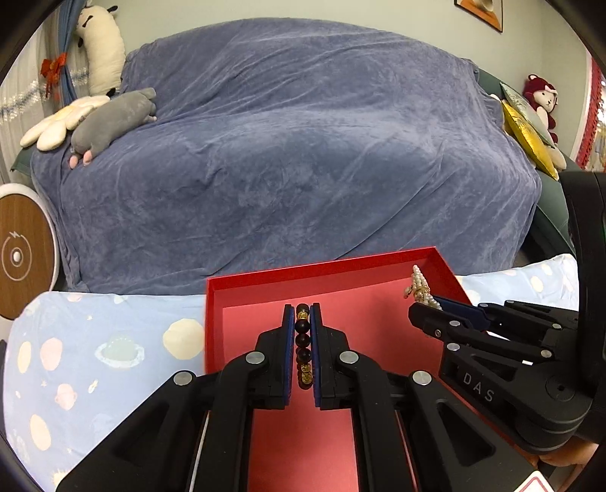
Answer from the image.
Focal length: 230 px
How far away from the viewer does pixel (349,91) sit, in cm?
That's 77.2 centimeters.
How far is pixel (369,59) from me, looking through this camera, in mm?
Pixel (369,59) sits about 742 millimeters away.
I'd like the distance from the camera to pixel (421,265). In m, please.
The camera is 0.253 meters from pixel (421,265).
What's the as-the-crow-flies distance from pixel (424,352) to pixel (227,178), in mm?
They're about 595 millimeters apart.
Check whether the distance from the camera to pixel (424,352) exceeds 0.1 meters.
yep
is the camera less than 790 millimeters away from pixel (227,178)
yep
